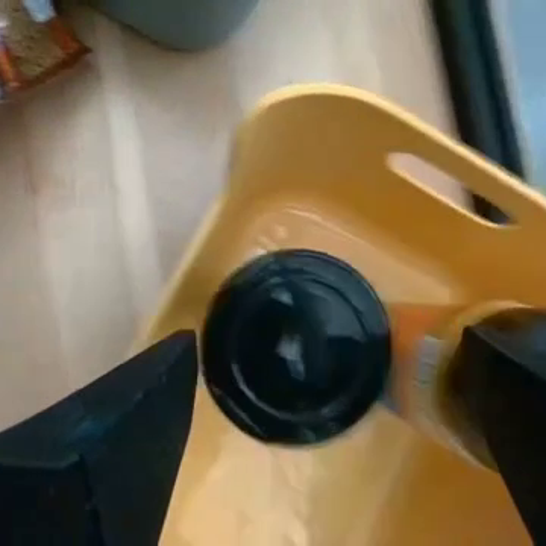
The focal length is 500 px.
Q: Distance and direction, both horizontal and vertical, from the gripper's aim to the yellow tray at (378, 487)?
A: Correction is 1.4 in right and 4.3 in down.
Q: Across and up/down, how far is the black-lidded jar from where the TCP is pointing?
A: Move 0.2 in left and 0.2 in up.
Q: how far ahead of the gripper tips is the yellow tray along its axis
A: Still 3.0 in.
